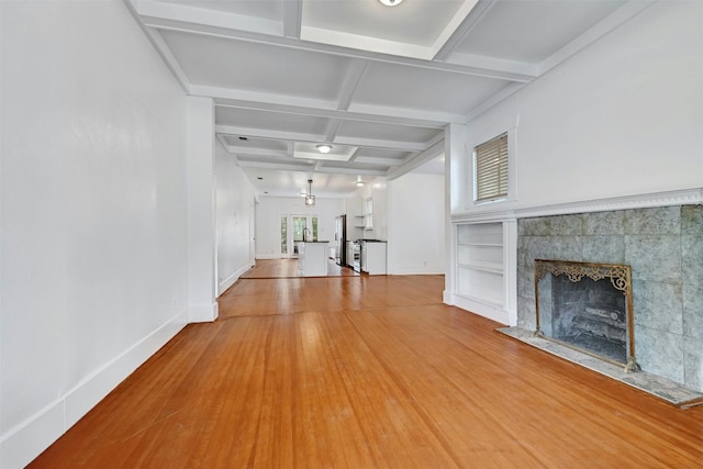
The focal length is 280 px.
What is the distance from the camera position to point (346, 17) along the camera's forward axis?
230 centimetres

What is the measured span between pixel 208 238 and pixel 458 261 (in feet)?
11.5

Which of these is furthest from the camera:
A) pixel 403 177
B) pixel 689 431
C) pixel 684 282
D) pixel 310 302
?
pixel 403 177

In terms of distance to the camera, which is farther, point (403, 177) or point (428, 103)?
point (403, 177)

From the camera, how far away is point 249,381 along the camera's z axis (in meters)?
2.01

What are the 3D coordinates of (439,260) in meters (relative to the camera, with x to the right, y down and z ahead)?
(2.52, 0.75, 7.97)

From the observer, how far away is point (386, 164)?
6.68 m

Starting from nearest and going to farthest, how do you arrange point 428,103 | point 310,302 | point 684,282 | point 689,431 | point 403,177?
1. point 689,431
2. point 684,282
3. point 428,103
4. point 310,302
5. point 403,177

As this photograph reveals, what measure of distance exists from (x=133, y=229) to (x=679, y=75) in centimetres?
409

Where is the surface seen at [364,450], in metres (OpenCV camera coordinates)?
(0.06, 1.04, 1.35)

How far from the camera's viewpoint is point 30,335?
1.28 metres

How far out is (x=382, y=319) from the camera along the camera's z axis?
3.55m

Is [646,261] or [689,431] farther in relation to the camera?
[646,261]

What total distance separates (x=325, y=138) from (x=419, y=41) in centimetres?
251

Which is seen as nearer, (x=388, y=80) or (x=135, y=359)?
(x=135, y=359)

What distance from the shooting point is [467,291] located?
4.17 metres

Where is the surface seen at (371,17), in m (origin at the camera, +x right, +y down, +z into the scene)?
(0.17, -1.79, 2.30)

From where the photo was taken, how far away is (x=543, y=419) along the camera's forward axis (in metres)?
1.59

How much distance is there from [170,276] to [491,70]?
3905mm

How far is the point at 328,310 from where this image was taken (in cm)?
399

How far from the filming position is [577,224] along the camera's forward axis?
2.55 m

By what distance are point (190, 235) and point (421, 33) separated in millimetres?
3264

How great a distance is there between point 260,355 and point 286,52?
284cm
